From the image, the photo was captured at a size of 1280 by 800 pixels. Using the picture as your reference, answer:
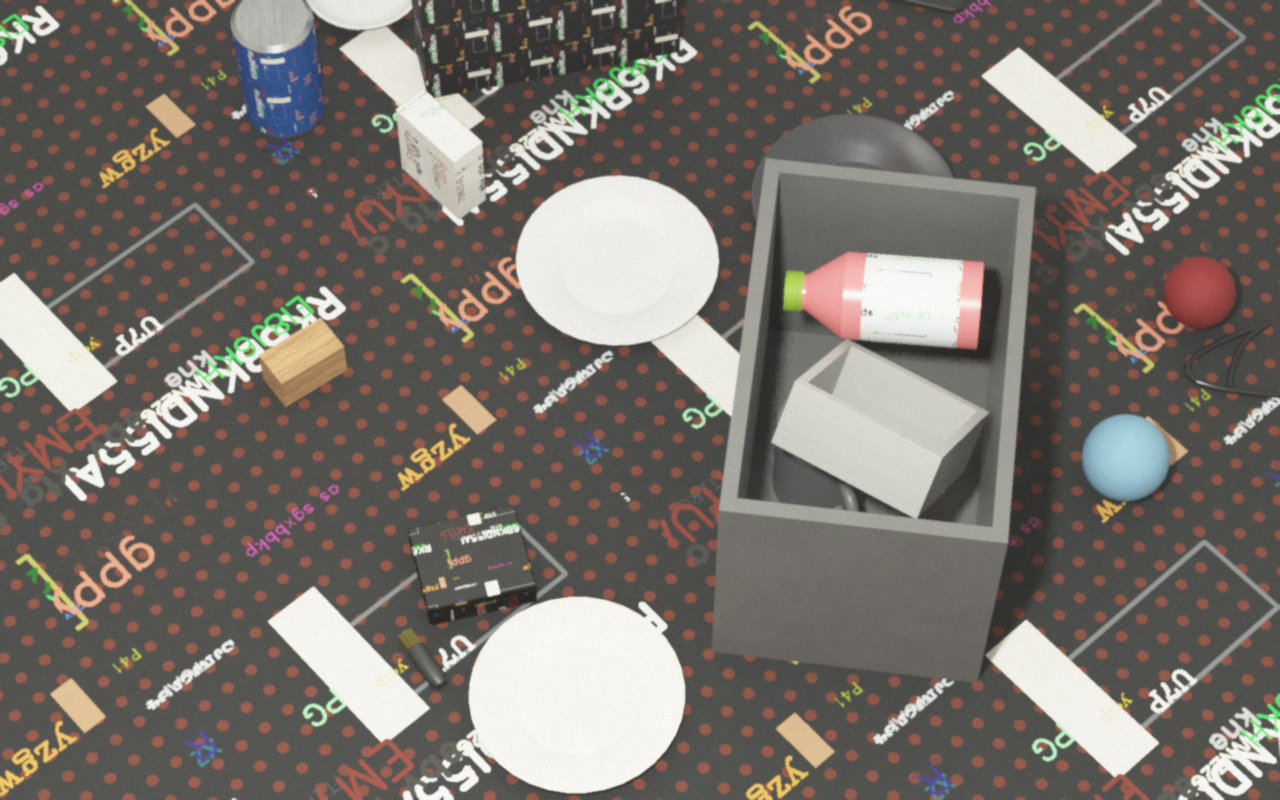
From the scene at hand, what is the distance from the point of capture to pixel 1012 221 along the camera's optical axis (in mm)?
2338

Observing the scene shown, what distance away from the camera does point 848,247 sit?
7.860 feet

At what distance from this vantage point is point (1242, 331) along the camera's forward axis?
8.224 feet

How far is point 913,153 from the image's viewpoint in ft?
8.47

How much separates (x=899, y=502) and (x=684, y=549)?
23.5cm

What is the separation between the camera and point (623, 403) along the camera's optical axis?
2.48 metres

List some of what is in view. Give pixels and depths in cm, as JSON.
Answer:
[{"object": "block", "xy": [303, 362], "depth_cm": 245.4}, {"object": "box", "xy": [472, 565], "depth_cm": 237.0}]

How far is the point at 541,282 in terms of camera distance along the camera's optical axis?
2.52m

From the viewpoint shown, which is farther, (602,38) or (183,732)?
(602,38)

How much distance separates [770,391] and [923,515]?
0.16 m

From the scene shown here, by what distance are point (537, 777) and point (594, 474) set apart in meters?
0.27

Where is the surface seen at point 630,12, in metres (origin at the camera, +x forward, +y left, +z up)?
(2.590, 0.008, 0.319)

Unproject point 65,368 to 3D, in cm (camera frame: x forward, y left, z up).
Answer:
(249.2, 45.5, 2.5)

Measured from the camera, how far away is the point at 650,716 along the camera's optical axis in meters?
2.33

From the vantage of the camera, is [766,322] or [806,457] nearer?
[806,457]

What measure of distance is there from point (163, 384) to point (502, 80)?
39.2 cm

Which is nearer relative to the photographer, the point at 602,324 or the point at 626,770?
the point at 626,770

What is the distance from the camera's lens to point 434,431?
2463mm
